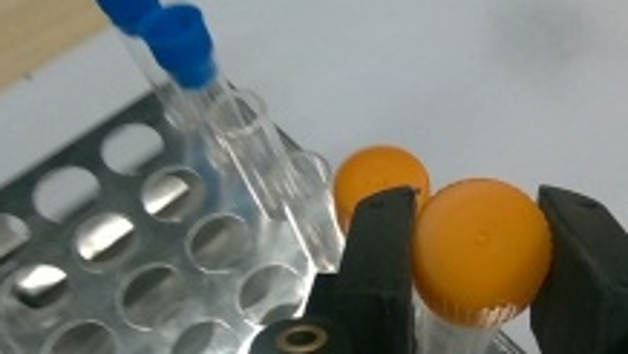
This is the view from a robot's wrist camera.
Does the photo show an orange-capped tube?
Yep.
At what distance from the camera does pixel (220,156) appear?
That's 207 millimetres.
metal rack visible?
Yep.
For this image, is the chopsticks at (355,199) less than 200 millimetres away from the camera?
This photo doesn't show any chopsticks.
